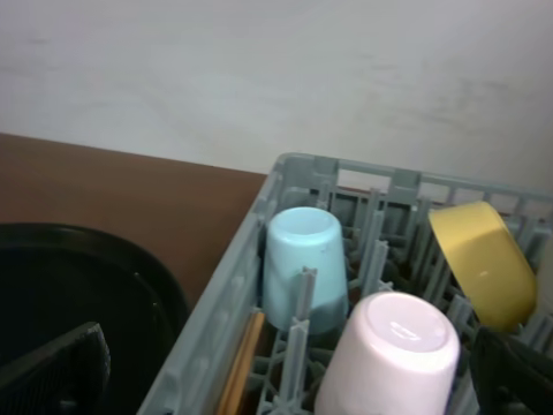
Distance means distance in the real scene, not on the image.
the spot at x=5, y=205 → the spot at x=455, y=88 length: 62.5 cm
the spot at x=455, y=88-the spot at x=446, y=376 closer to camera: The spot at x=446, y=376
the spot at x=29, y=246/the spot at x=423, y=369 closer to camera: The spot at x=423, y=369
